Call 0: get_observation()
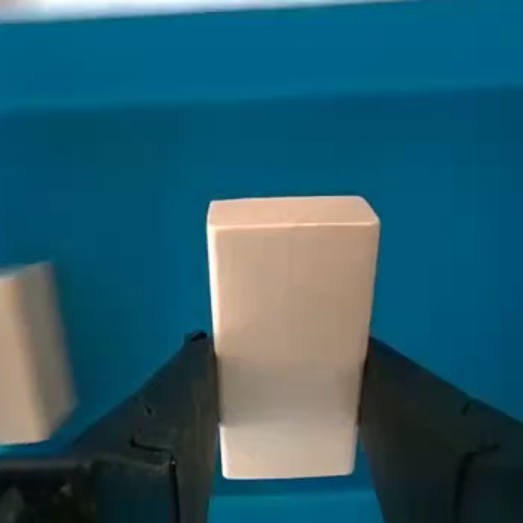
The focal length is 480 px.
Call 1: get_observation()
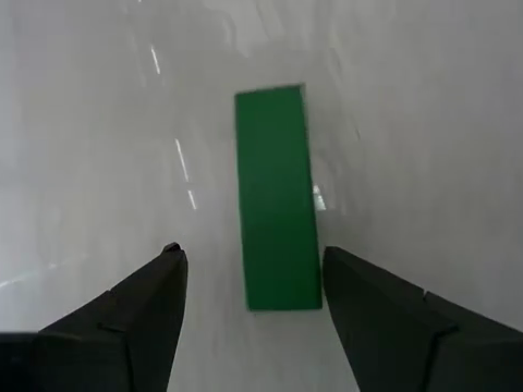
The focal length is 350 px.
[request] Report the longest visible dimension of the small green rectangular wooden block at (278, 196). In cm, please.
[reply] 7.3
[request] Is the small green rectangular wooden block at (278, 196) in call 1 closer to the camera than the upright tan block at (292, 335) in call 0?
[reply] No.
